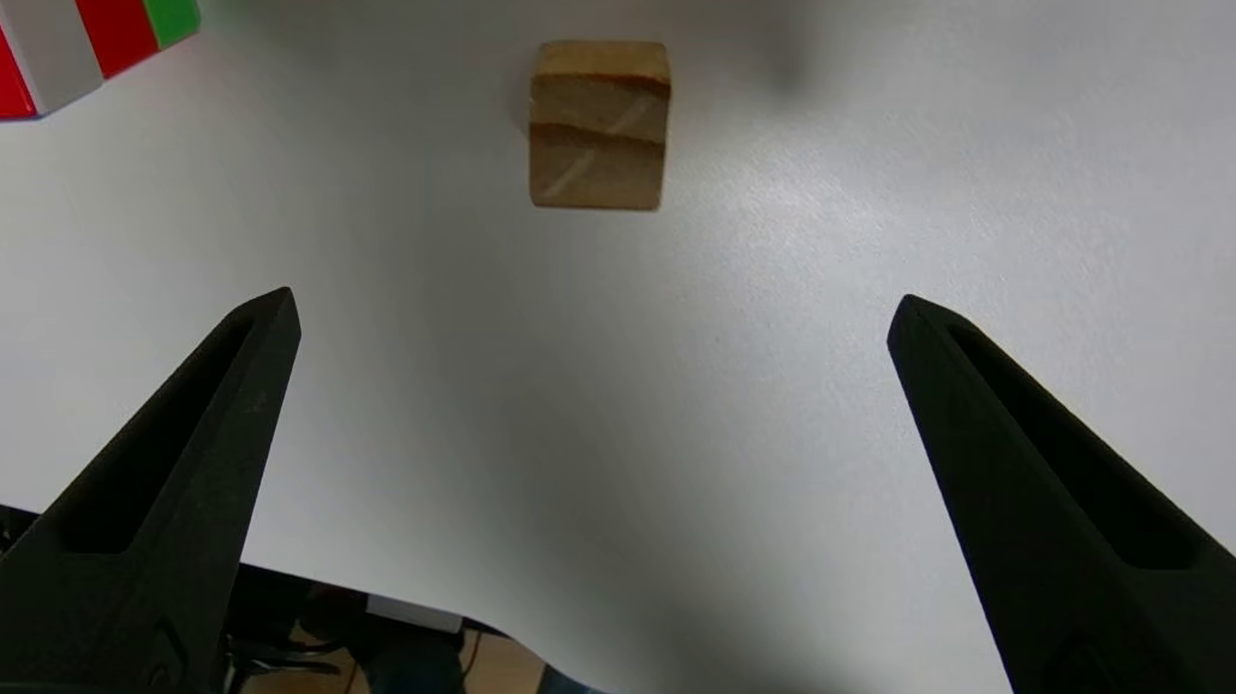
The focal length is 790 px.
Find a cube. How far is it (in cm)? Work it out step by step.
Location: (599, 129)
Edges: (529, 122), (667, 127)
Size in the image = √((667 - 529)² + (127 - 122)²) = 138 px
True size ≈ 2.4 cm
Depth = focal length · true size / size in the image = 790 · 2.4 / 138 = 13.7 cm
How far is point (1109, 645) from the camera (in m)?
0.076
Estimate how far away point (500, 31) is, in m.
0.159
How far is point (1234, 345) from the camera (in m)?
0.182
